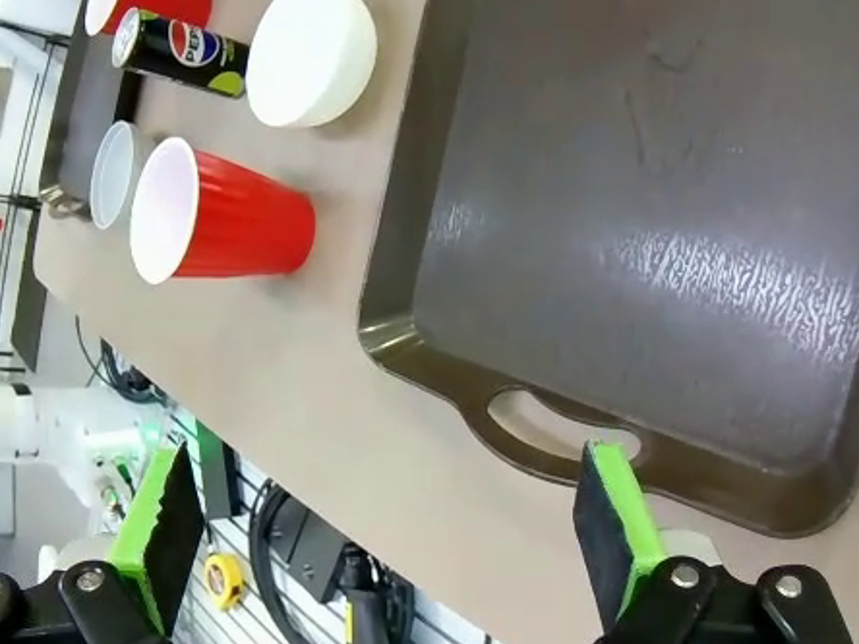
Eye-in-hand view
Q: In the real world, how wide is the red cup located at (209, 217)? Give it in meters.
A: about 0.080 meters
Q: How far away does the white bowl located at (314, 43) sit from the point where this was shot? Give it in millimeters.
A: about 466 millimeters
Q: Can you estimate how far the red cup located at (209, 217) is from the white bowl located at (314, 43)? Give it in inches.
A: about 5.6 inches
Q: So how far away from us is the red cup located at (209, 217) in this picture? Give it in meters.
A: about 0.432 meters
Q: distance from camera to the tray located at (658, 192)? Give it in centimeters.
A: about 30.8 centimeters
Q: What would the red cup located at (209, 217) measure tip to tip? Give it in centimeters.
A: about 13.3 centimeters
